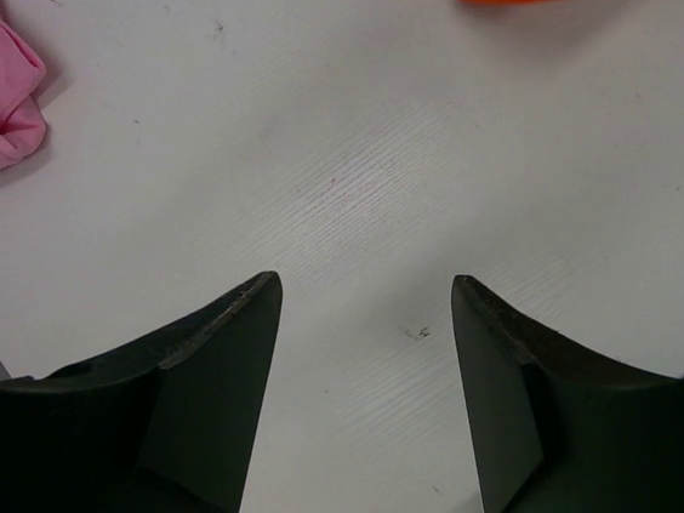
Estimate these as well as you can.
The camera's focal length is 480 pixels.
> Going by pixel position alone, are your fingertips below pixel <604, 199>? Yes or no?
Yes.
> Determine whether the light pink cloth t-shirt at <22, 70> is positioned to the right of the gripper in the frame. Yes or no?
no
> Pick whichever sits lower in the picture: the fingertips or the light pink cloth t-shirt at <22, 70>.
The fingertips are lower in the picture.
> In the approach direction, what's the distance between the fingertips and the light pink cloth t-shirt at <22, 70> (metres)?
Around 0.216 metres to go.
